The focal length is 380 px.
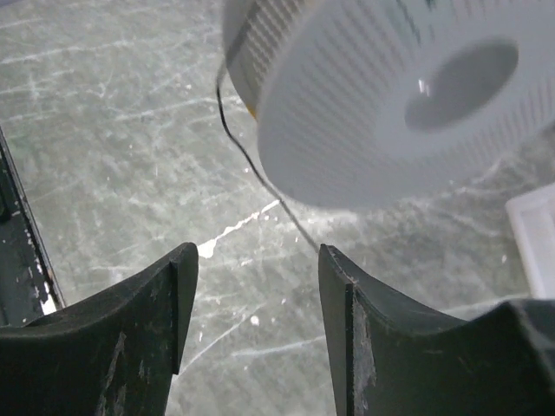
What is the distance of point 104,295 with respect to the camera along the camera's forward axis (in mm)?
92

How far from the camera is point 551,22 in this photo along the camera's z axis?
14.9cm

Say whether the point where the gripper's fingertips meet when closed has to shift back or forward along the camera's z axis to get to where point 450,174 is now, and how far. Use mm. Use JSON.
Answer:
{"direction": "forward", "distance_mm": 81}

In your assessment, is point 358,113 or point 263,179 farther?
point 263,179

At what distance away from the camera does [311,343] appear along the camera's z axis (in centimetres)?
30.7

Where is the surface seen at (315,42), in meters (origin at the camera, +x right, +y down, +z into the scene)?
(0.012, -0.054, 0.123)

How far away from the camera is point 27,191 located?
387mm

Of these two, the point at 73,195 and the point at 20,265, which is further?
the point at 73,195

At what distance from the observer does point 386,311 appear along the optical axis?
0.079 meters

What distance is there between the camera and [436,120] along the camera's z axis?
18.0cm

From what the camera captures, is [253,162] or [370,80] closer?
[370,80]

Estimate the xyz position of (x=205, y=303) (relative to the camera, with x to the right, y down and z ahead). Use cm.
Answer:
(-6.2, 8.3, 32.5)

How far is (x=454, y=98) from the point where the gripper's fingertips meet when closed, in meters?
0.114

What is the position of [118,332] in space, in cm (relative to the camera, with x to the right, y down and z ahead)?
(-3.1, 2.4, 7.2)

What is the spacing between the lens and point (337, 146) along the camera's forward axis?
172mm

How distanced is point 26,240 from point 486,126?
1.299 feet

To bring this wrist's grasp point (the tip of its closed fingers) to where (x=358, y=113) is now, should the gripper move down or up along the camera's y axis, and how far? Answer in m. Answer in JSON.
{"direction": "up", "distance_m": 0.058}

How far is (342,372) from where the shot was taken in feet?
0.327

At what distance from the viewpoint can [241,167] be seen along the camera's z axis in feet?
1.282

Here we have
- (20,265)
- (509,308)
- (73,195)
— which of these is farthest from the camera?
(73,195)

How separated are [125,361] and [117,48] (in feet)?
1.672

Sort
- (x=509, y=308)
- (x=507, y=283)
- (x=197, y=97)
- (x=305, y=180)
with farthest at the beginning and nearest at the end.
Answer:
(x=197, y=97), (x=507, y=283), (x=305, y=180), (x=509, y=308)

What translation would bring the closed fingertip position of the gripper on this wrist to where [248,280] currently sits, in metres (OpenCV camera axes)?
(-0.018, 0.046, 0.185)

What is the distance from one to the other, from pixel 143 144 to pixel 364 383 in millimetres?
386

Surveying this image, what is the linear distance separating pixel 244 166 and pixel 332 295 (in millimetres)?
290

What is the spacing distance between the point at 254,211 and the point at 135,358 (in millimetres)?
287

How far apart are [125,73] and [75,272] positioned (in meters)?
0.259
